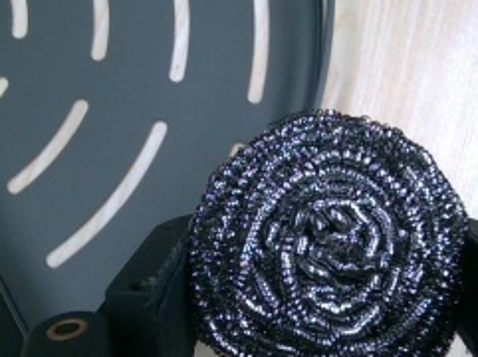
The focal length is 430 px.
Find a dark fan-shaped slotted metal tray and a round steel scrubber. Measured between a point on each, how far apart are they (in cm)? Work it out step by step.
Dark fan-shaped slotted metal tray: pixel (26, 62), depth ≈ 21.2 cm
Round steel scrubber: pixel (330, 221), depth ≈ 8.0 cm
Difference across the image ≈ 15.8 cm
Depth difference = 21.2 - 8.0 = 13.2 cm
Total distance = sqrt(difference across the image^2 + depth difference^2) = sqrt(15.8^2 + 13.2^2) = 20.6 cm
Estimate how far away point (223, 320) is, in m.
0.08
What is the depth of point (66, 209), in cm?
20.6
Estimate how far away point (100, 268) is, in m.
0.20
